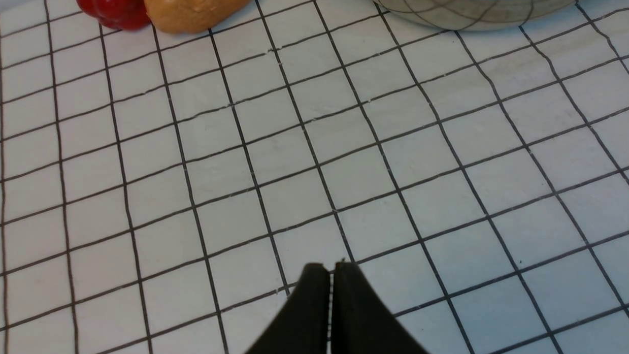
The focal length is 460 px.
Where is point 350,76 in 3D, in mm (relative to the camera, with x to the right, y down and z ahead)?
(28, -79, 362)

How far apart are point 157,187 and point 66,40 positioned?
7.04 inches

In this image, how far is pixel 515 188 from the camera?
0.310 m

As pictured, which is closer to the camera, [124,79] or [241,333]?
[241,333]

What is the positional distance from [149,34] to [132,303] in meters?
0.230

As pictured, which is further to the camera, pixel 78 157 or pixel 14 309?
pixel 78 157

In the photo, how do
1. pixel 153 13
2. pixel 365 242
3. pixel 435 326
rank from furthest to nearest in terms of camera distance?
pixel 153 13 > pixel 365 242 > pixel 435 326

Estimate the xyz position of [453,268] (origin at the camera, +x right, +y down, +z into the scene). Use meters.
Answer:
(0.089, 0.059, 0.293)

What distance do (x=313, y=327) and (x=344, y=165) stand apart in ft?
0.822

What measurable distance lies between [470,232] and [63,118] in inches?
12.87

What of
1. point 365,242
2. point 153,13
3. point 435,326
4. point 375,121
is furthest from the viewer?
point 153,13

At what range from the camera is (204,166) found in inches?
13.53

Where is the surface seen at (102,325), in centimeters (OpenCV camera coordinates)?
(-13.9, 9.8, 30.3)

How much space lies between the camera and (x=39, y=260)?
32.8cm

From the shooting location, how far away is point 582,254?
0.943ft

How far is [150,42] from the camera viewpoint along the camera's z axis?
40.0 cm

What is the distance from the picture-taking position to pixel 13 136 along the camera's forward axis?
375mm

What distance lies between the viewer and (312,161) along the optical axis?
33.5cm

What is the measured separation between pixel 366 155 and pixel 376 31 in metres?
0.113

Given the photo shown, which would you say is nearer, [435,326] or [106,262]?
[435,326]

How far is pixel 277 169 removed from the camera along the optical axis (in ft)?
1.102

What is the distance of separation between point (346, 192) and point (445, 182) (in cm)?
6.9

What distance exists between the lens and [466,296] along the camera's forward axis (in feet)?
0.934
